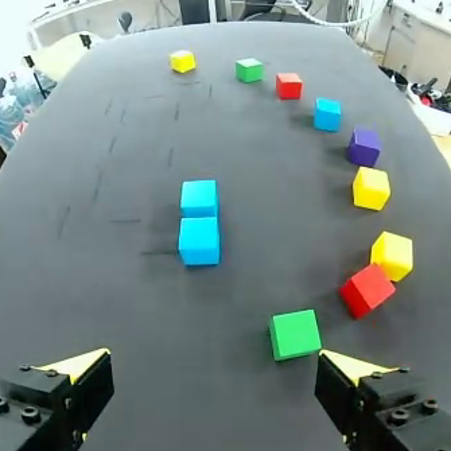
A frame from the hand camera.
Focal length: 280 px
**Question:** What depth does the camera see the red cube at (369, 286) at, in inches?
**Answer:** Maybe 7.6 inches.

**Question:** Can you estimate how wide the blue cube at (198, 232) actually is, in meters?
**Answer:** Roughly 0.031 meters.

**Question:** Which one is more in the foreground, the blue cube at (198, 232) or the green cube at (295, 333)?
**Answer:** Pretty sure it's the green cube.

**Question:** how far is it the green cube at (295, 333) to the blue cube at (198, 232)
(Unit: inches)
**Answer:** It's about 4.3 inches.

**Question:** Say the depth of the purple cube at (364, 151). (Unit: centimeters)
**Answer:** Looks like 27.0 centimeters.

